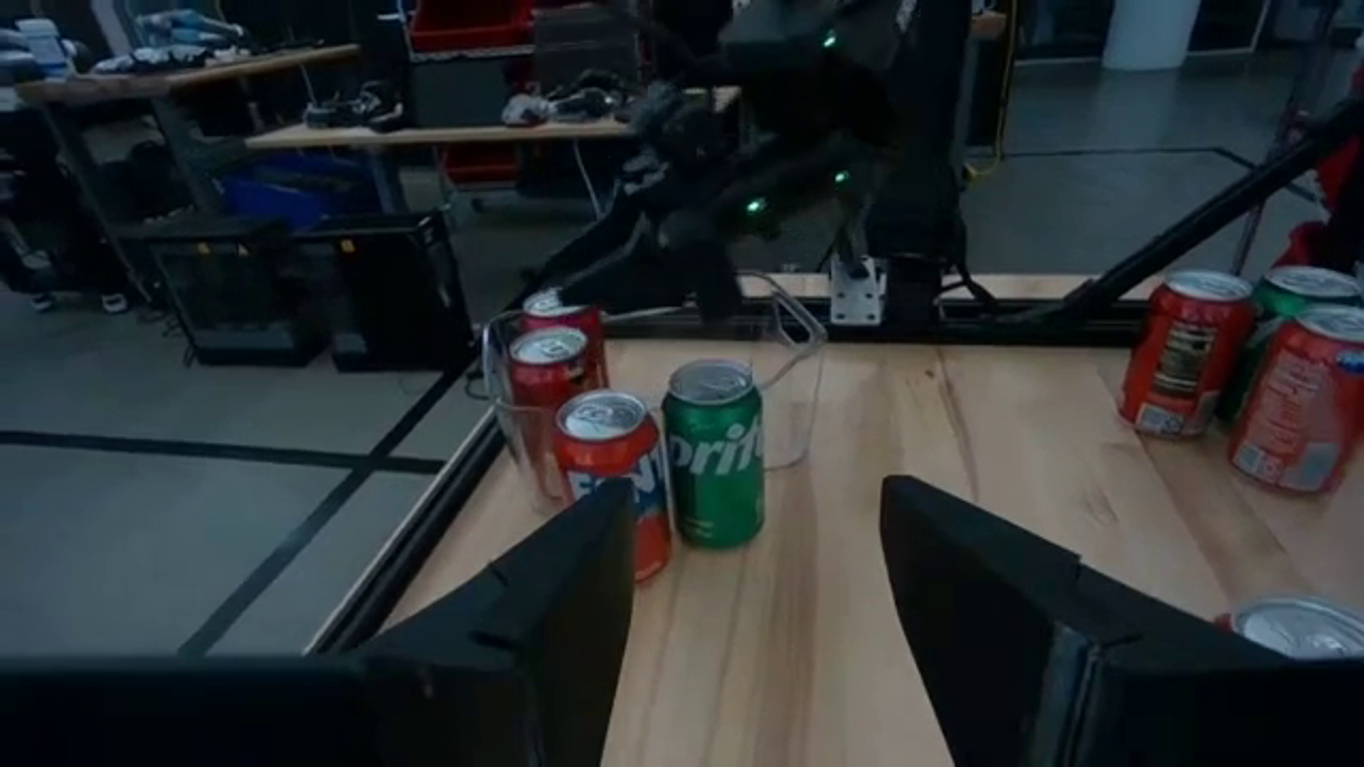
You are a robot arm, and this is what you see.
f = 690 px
Excluding the object nearer the right edge of the view, which one remains, the green can @ (712, 403) or the red can @ (1200, 316)?
the green can
Splitting the picture with one vertical line so the green can @ (712, 403) and the red can @ (1200, 316) land on different sides, which side gets the red can @ (1200, 316): left or right?
right
